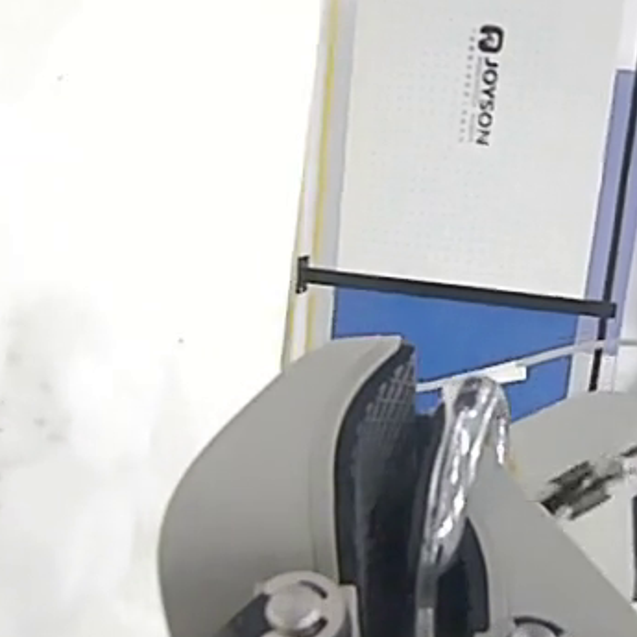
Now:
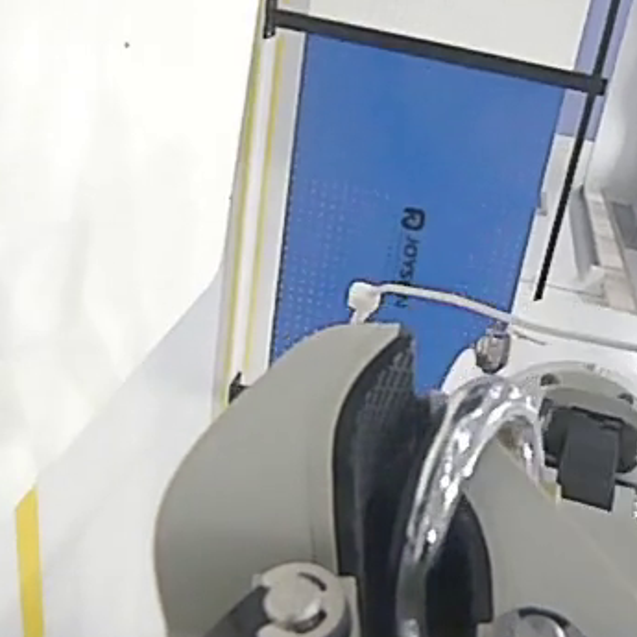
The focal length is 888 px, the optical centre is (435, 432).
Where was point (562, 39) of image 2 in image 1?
[571, 270]
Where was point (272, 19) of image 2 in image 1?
[303, 276]
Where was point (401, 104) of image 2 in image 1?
[427, 341]
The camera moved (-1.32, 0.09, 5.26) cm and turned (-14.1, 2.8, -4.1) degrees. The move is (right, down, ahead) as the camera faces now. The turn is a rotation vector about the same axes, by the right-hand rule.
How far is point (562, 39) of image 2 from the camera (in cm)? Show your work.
Same point in image 1: (571, 270)
Lens distortion: small
Corrected for the turn = (571, 270) rotated by (14.1, -2.8, 4.1) degrees = (556, 40)
Disparity in x = 556 - 562 = -6 px, too small to triangulate
Depth ~ 304.2 cm
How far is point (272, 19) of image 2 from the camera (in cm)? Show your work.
Same point in image 1: (303, 276)
Lens distortion: small
Corrected for the turn = (303, 276) rotated by (14.1, -2.8, 4.1) degrees = (266, 21)
Disparity in x = 266 - 272 = -6 px, too small to triangulate
Depth ~ 310.7 cm
